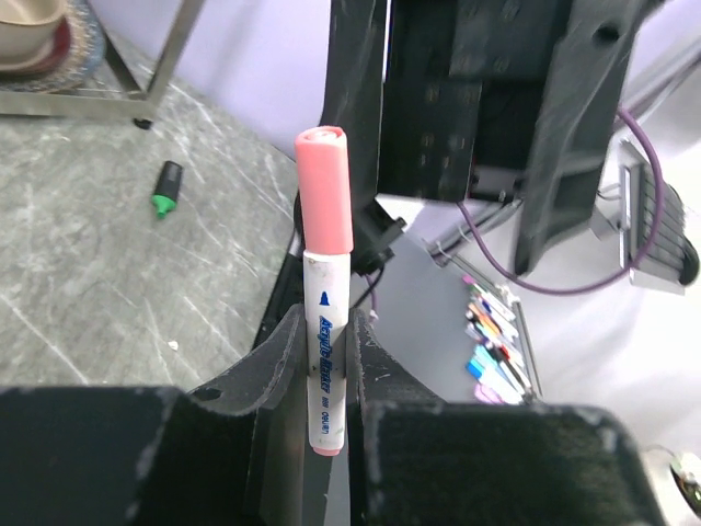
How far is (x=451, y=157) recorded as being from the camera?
176 mm

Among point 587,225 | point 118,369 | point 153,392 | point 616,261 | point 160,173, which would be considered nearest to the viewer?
point 153,392

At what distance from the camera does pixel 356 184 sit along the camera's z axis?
0.158m

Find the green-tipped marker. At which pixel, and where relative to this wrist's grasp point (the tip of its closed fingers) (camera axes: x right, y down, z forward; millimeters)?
[165,187], offset (-207, -108, 347)

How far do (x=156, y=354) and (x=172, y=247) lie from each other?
0.431 ft

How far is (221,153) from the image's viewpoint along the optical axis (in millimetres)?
624

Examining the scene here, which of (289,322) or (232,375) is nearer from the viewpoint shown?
(232,375)

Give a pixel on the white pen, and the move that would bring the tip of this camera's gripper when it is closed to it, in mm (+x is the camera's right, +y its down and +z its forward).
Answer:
(325, 373), offset (-1, 15, -21)

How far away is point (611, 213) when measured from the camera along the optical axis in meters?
0.748

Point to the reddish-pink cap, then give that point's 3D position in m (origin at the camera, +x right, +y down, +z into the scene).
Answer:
(325,192), at (-0.005, -0.017, 0.101)

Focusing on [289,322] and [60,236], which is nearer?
[289,322]

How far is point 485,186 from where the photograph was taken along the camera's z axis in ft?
0.593

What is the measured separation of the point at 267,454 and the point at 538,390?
851mm

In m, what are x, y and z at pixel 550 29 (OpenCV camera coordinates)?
(0.071, -0.083, 0.150)

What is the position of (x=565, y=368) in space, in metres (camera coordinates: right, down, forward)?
(0.630, 0.299, 1.238)

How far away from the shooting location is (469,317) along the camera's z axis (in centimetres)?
80.4

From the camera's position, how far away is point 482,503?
0.031 m

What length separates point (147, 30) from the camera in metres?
0.676

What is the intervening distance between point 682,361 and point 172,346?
4.460 ft

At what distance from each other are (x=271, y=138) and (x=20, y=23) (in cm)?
42.6
